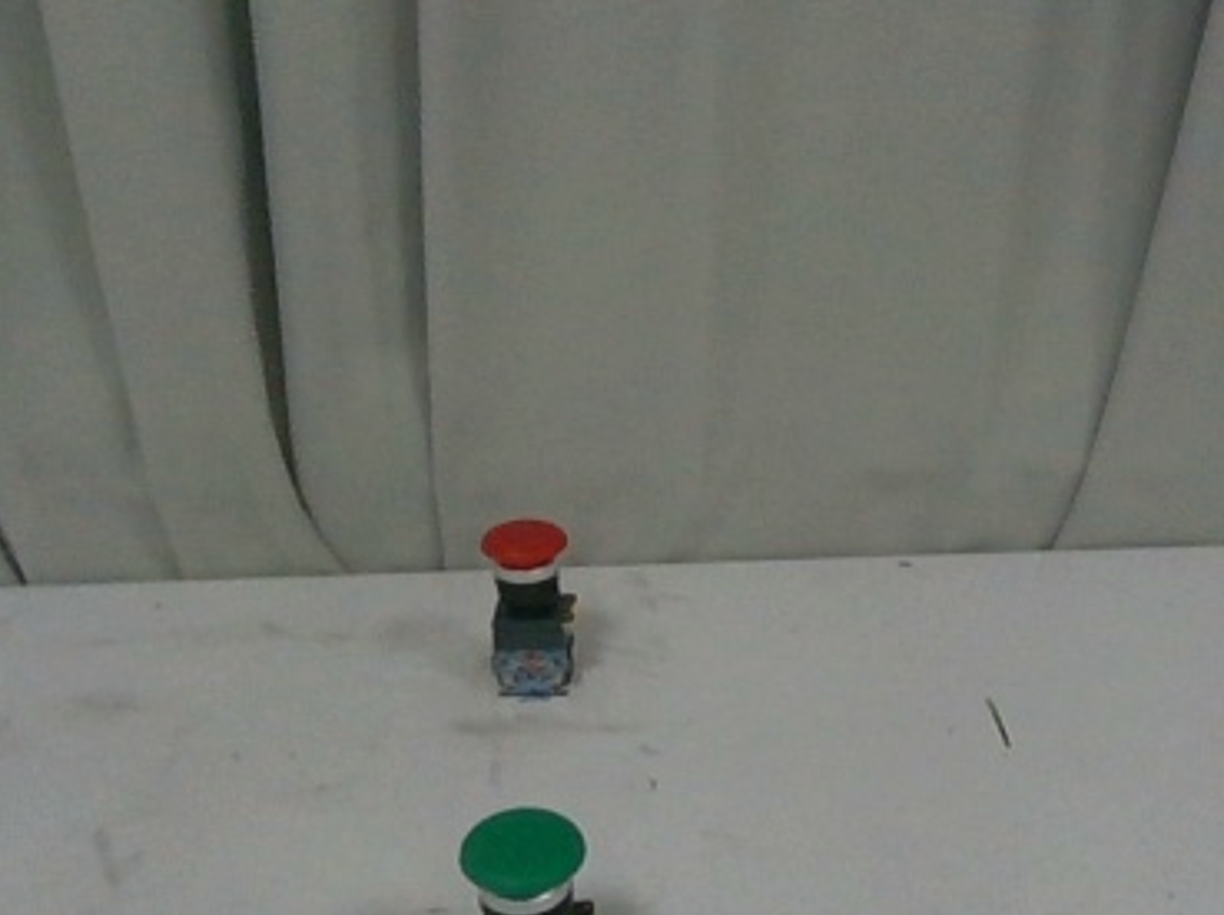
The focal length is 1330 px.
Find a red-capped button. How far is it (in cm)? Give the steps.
Position in the image: (532, 542)
Endpoints: (482, 545), (565, 545)
Size in pixels = 565 - 482 = 83 px
Physical size ≈ 3.7 cm
Depth = focal length × physical size / size in pixels = 1330 × 3.7 / 83 = 59.3 cm
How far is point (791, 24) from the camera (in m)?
0.555
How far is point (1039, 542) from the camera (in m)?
0.718
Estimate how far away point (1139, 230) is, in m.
0.619
